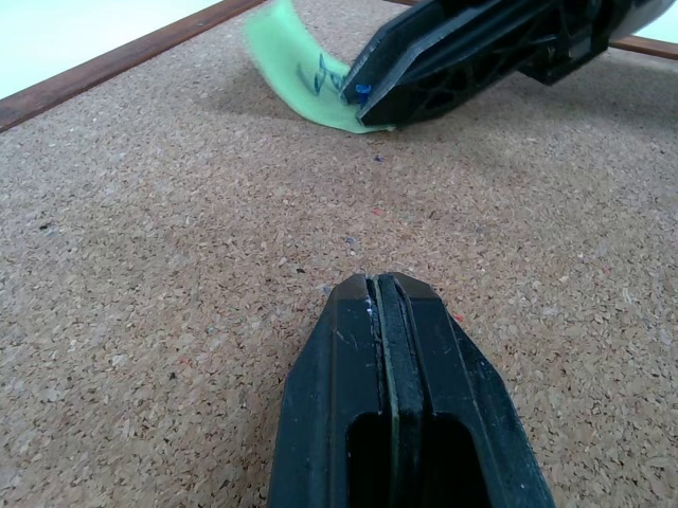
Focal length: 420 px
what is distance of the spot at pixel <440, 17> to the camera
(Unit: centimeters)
16.6 centimeters.
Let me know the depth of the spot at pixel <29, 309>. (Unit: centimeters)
10.4 centimeters.
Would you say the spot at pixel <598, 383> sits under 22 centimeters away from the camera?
Yes.
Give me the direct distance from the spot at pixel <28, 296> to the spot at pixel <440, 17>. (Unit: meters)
0.172 meters.
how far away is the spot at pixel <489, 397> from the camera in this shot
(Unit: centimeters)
6.4 centimeters.
